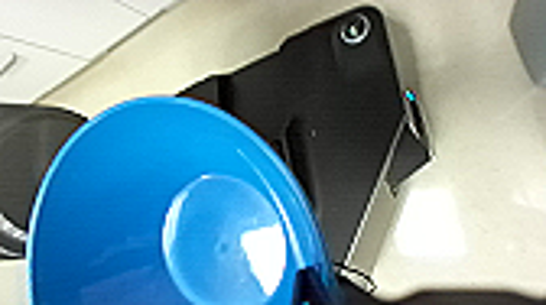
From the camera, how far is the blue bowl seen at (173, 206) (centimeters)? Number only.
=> 20.4
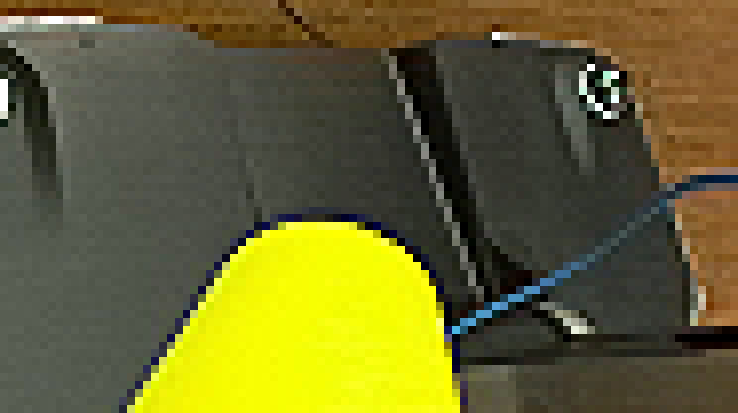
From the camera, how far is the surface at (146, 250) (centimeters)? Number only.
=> 45.2
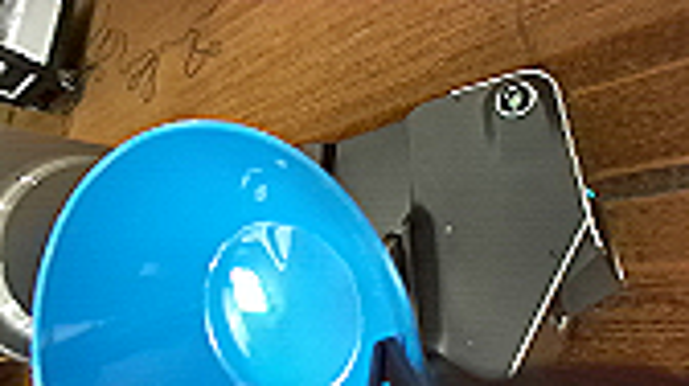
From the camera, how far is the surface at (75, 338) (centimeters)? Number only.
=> 16.7
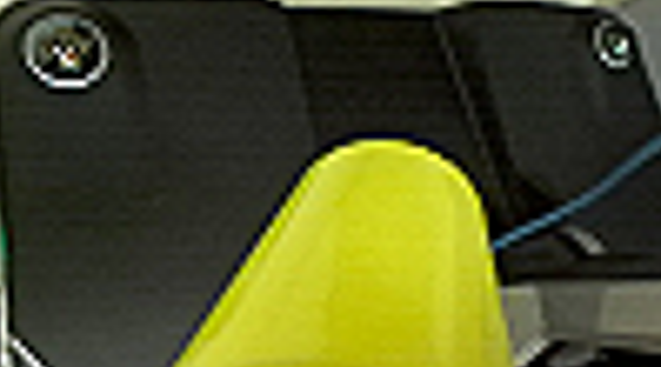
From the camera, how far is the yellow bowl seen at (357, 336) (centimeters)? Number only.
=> 13.0
